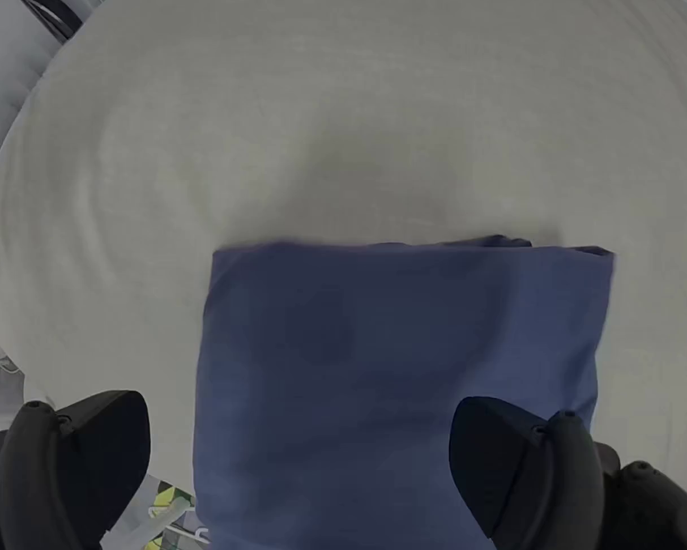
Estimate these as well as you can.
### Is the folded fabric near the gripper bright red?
No, the folded fabric is blue.

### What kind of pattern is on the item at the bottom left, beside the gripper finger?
Multicoloured geometric shapes

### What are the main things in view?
Folded fabric, a pale covered surface, black gripper fingers

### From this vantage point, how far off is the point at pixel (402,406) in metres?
0.177 metres

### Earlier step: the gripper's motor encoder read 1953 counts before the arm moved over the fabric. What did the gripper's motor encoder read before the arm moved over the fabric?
1953 counts

